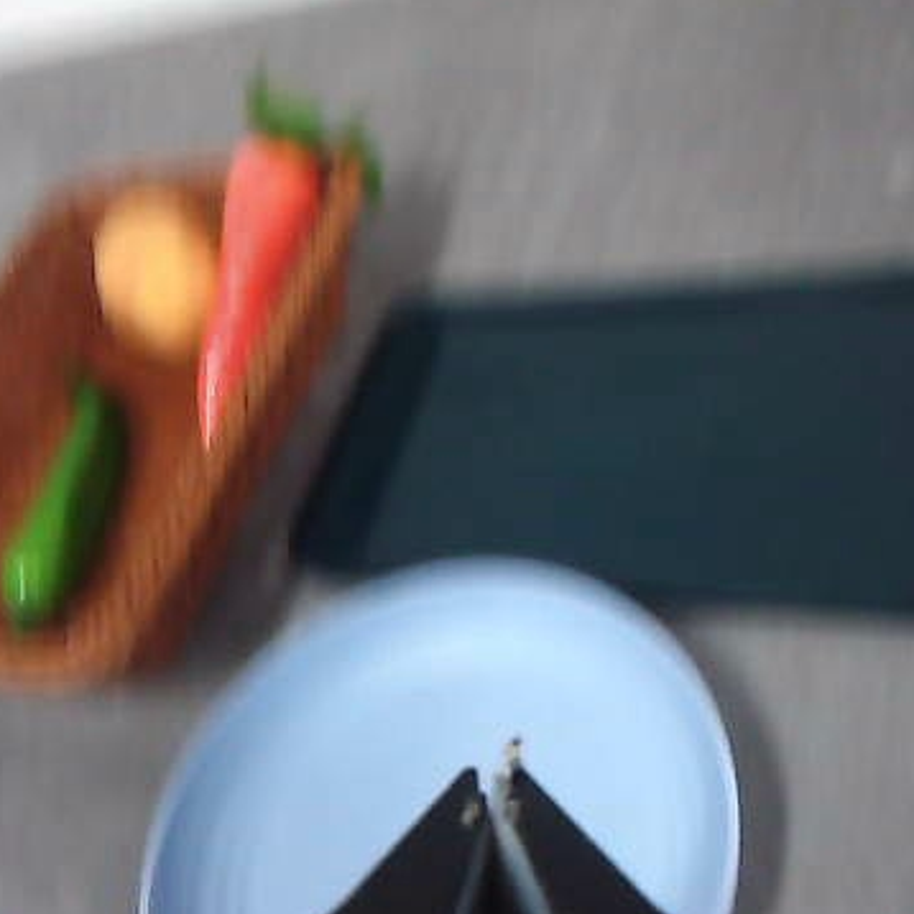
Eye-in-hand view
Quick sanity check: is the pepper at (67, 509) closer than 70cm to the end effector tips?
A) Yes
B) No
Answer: A) Yes
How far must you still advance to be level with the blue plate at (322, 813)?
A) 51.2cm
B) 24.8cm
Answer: B) 24.8cm
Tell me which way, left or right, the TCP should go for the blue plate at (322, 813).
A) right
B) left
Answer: B) left
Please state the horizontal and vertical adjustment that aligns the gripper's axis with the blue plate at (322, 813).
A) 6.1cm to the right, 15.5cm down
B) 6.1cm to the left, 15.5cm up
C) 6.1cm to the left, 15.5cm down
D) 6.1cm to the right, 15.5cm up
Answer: C) 6.1cm to the left, 15.5cm down
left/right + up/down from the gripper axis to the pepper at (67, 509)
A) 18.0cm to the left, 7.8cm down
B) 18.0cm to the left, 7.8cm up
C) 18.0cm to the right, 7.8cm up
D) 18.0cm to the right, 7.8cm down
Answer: A) 18.0cm to the left, 7.8cm down
